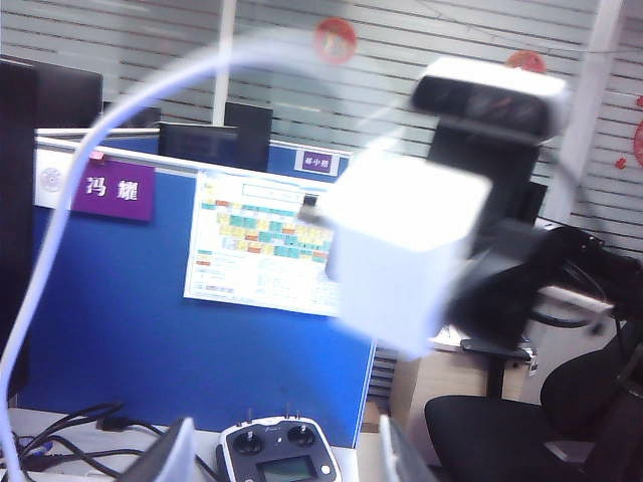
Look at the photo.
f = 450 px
Using depth, how far is the surface at (17, 313) from the surface at (15, 287)?
Answer:
1.2 inches or so.
Guess how far the surface at (15, 287) is from the lens.
Answer:
18.7 inches from the camera.
The surface at (503, 455) is how far from the camera?
Answer:
The camera is 46.2 inches from the surface at (503, 455).
Distance of the surface at (42, 324) from the lens?
Answer:
26.8 inches or so.
Please compare the surface at (521, 278) and the surface at (259, 59) and say which is nearer to the camera.
Answer:
That would be the surface at (521, 278).
How far away from the viewer does the surface at (17, 313) sit?
Answer:
Estimated at 19.0 inches.
Distance between the surface at (42, 324) and the surface at (259, 59) please
Answer:
Roughly 45.2 inches.
Depth estimate for the surface at (439, 143), please.
Answer:
Close to 9.8 inches.
